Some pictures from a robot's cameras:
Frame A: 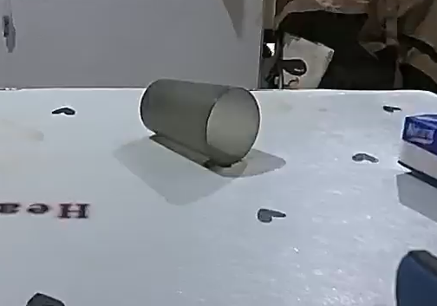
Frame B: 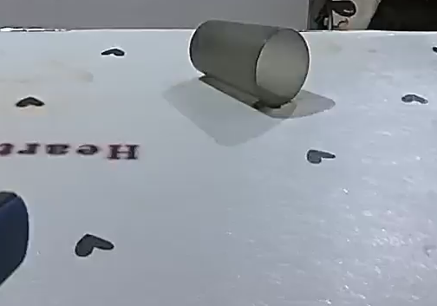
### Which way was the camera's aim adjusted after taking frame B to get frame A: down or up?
up

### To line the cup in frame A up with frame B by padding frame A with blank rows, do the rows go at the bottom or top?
bottom

